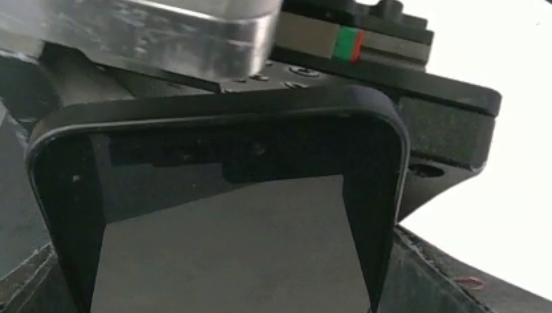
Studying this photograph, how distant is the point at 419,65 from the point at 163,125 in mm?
64

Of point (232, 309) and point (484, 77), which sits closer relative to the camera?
point (232, 309)

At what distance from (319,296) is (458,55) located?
368 millimetres

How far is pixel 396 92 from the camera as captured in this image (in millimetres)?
125

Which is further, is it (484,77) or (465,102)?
(484,77)

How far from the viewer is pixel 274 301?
0.129 metres

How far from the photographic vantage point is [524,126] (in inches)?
16.55

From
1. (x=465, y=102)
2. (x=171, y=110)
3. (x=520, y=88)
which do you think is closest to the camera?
(x=171, y=110)

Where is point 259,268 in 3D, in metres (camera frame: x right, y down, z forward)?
(-0.004, 0.024, 0.122)

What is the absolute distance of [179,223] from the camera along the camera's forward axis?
4.41 inches

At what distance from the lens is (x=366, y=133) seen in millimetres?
103

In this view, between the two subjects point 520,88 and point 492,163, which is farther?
point 520,88

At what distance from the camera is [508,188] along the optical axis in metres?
0.396

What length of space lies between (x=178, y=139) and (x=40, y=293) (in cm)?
3.6

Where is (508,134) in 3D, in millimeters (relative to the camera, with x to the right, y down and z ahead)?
(164, -15, 417)

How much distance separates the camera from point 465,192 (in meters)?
0.396

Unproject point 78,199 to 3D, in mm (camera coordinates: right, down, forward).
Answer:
(-37, 8, 106)

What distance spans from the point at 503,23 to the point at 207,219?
42.3 cm

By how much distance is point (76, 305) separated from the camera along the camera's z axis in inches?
4.75

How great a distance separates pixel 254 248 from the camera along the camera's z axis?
0.118m

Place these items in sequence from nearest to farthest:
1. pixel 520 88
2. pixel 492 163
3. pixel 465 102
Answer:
pixel 465 102, pixel 492 163, pixel 520 88

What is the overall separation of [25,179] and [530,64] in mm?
390
